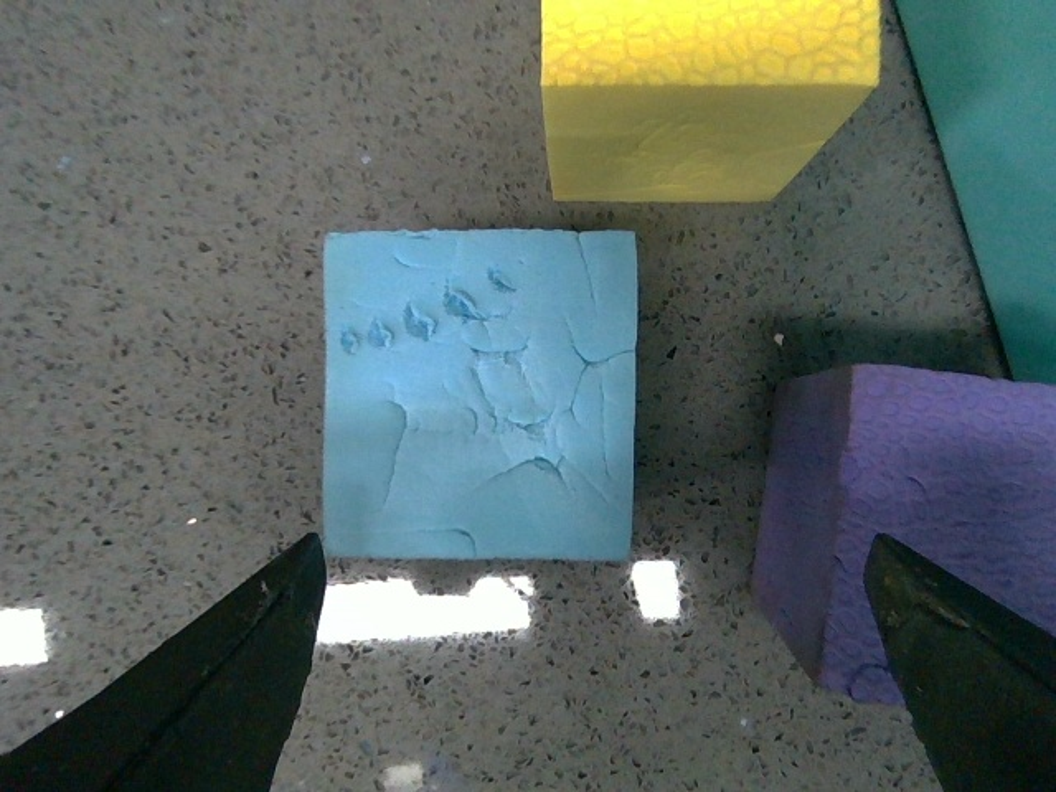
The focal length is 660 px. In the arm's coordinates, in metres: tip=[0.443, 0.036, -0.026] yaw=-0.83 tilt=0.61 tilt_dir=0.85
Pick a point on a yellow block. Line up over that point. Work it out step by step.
Yellow block: pixel (680, 99)
Spot straight below the gripper: (579, 540)
Error right in the image: about 0.016 m
Error up in the image: about 0.076 m
Image right, in the arm's axes = (cos(yaw), sin(yaw)) = (cos(-0.83), sin(-0.83)) = (0.675, -0.738)
Image up, in the arm's axes = (-sin(yaw), cos(yaw)) = (0.738, 0.675)
Move = error right * image right + error up * image up = 0.016 * (0.675, -0.738) + 0.076 * (0.738, 0.675) = (0.067, 0.039) m
New position = tip + move = (0.443, 0.036) + (0.067, 0.039) = (0.510, 0.075) m
Distance to move = sqrt(0.067^2 + 0.039^2) = 0.078 m
Lined up already (within 0.02 m)? 0.078 >= 0.02, so no
